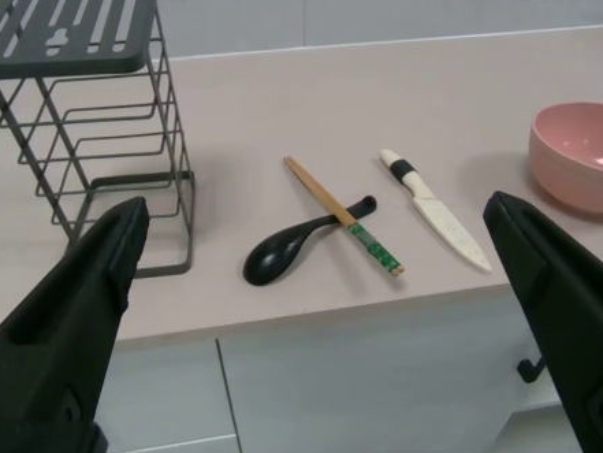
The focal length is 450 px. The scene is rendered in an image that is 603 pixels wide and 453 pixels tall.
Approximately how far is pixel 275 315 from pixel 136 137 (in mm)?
354

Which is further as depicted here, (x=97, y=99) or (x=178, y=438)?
(x=97, y=99)

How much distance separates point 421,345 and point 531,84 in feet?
1.629

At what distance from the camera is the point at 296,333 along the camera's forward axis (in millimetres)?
399

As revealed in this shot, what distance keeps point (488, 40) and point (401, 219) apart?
59.5 centimetres

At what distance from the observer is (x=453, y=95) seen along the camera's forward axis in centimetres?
68.5

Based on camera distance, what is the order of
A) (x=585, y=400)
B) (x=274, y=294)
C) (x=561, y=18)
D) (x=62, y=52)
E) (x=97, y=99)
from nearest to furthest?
(x=585, y=400), (x=62, y=52), (x=274, y=294), (x=97, y=99), (x=561, y=18)

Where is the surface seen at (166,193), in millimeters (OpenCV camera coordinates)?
(-149, -36, 491)

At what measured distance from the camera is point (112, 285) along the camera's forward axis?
0.103 metres

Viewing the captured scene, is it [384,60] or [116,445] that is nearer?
[116,445]

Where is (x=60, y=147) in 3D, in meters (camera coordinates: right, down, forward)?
(-0.308, -0.101, 0.566)

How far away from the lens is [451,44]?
85.6cm

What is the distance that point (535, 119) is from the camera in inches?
18.63

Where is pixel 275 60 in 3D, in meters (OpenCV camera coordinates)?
(-0.046, -0.290, 0.792)

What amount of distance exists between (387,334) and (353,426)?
197 mm

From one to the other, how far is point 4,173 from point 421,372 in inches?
21.38

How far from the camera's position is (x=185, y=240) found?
43.1 cm

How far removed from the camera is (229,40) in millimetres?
796

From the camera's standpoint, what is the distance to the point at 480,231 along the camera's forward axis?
17.62 inches

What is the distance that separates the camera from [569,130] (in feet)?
1.683

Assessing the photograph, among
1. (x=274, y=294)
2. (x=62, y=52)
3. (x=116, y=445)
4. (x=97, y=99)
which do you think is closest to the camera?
(x=62, y=52)

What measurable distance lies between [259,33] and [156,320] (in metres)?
0.607

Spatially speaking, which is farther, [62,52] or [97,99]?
[97,99]
